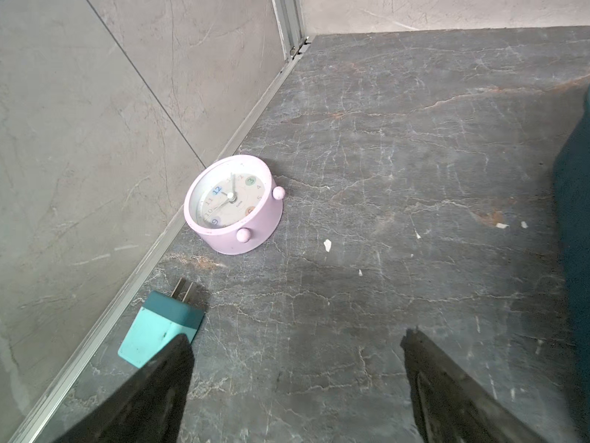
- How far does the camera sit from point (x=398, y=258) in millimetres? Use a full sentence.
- The z-distance from the camera to point (x=398, y=258) is 191 millimeters.
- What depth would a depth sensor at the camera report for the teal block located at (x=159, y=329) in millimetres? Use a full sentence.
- In this image, the depth of the teal block located at (x=159, y=329) is roughly 183 millimeters.
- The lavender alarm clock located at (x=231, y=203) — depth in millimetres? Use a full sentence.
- The scene depth at the lavender alarm clock located at (x=231, y=203) is 232 millimeters.
